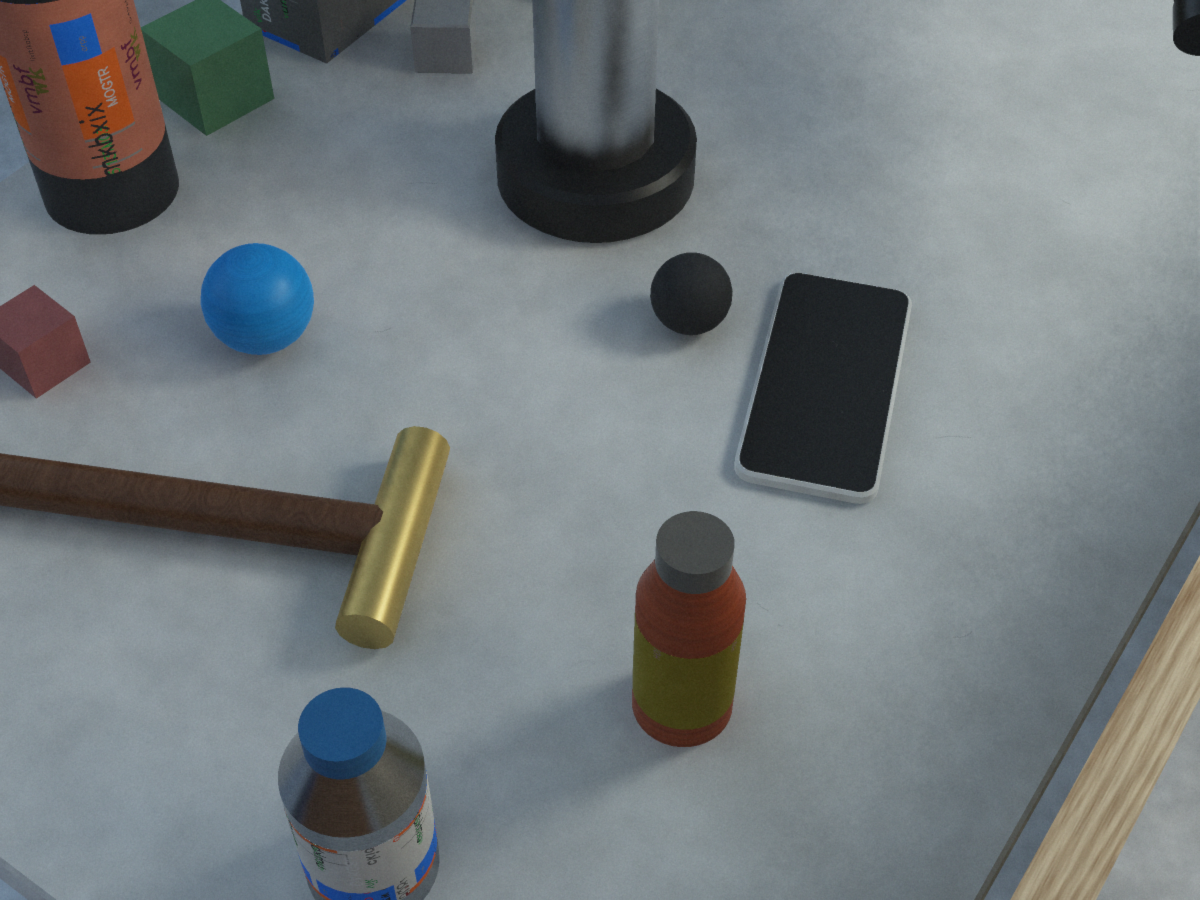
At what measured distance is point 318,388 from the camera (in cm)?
82.2

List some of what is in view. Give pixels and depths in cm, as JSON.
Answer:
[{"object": "bottle", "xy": [359, 801], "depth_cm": 57.6}, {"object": "phone", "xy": [825, 389], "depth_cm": 81.1}]

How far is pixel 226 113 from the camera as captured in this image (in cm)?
95.2

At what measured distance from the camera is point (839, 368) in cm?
82.1

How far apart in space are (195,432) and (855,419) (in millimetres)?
329

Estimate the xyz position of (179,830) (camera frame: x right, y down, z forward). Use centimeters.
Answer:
(-17.3, 15.7, 66.4)

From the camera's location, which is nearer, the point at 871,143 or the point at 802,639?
the point at 802,639

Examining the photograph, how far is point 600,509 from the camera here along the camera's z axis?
772 mm

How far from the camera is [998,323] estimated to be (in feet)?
2.80

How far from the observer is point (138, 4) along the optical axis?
260.1 cm

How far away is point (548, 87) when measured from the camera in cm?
85.0

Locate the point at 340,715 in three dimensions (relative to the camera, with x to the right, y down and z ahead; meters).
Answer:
(-0.092, 0.095, 0.573)

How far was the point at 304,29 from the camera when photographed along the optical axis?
38.76 inches

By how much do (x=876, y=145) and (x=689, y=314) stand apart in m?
0.21

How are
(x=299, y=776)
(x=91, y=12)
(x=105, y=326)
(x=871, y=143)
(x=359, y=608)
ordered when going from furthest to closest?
(x=871, y=143), (x=105, y=326), (x=91, y=12), (x=359, y=608), (x=299, y=776)

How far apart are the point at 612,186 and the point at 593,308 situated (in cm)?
6.8

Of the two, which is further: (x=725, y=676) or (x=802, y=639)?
(x=802, y=639)

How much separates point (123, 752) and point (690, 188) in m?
0.43
